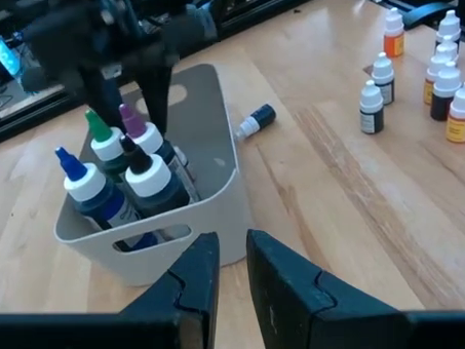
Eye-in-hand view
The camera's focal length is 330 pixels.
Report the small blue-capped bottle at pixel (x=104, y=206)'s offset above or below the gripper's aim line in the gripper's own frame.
4.3 centimetres down.
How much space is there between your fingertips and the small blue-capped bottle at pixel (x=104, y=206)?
Roughly 14.9 centimetres.
